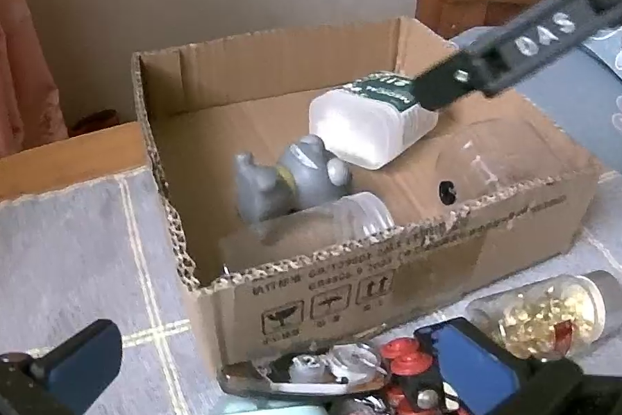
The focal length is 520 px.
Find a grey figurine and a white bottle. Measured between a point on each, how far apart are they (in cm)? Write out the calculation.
Grey figurine: at (307, 177), depth ≈ 29.5 cm
White bottle: at (365, 120), depth ≈ 34.4 cm
Difference in the image plane ≈ 5.8 cm
Depth difference = 34.4 - 29.5 = 4.9 cm
Total distance = √(difference in the image plane² + depth difference²) = √(5.8² + 4.9²) = 7.6 cm
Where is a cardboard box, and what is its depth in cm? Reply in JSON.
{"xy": [211, 101], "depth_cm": 42.9}
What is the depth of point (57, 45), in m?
0.85
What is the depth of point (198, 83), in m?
0.41
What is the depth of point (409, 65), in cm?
46.0
